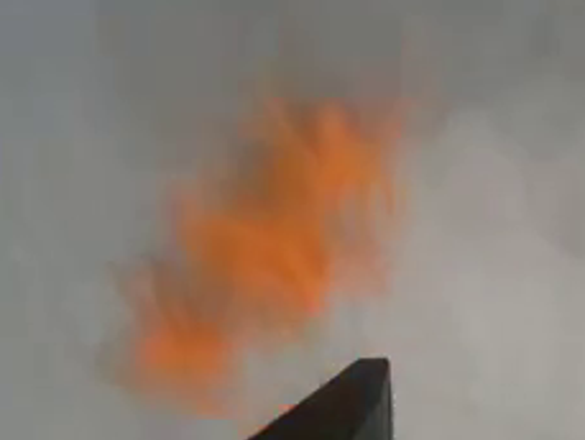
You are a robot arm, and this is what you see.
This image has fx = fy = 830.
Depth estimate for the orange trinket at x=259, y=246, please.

15.8 cm

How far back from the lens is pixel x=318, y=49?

14.4 cm

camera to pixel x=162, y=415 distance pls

17.6 cm

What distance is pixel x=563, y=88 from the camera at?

14.1 cm

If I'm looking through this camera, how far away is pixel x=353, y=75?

14.5 cm

